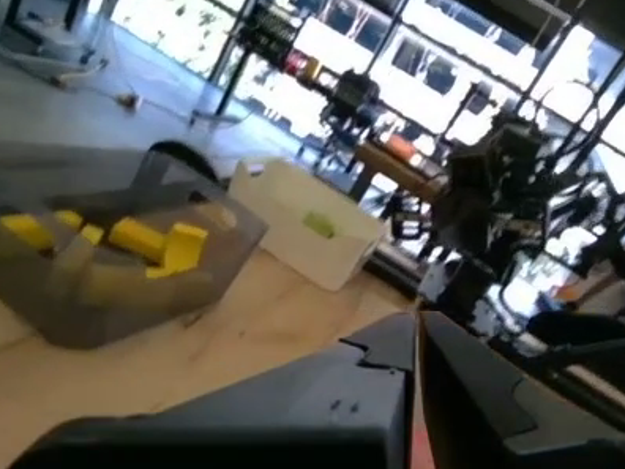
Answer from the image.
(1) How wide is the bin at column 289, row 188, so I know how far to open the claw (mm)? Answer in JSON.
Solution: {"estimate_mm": 191}
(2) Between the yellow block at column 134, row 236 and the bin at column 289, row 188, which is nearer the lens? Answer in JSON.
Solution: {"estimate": "yellow block"}
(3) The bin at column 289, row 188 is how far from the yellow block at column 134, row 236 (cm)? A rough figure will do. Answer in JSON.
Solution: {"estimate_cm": 31}
